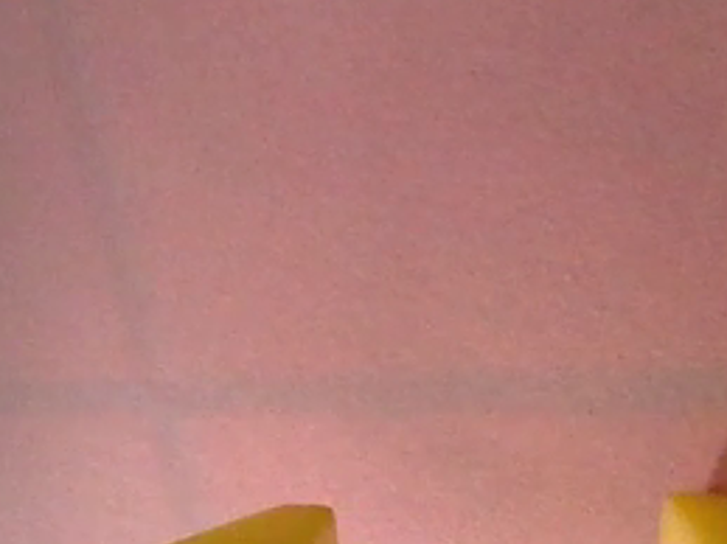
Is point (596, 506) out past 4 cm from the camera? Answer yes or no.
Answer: Yes.
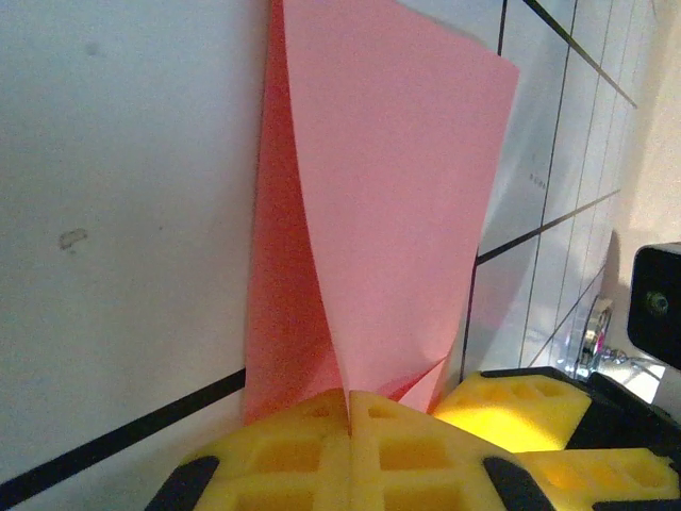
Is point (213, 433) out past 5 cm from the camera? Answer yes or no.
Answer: Yes.
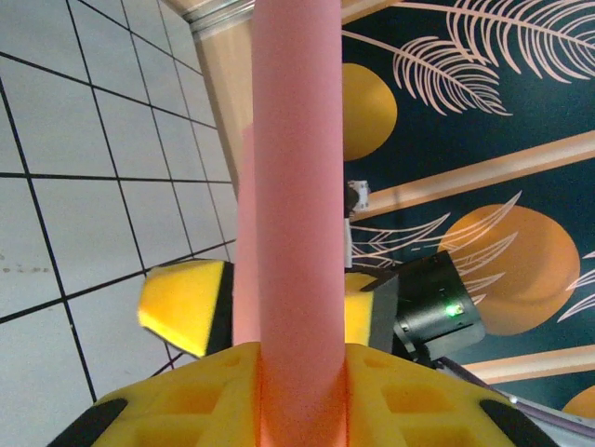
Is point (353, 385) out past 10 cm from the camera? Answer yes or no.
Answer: No.
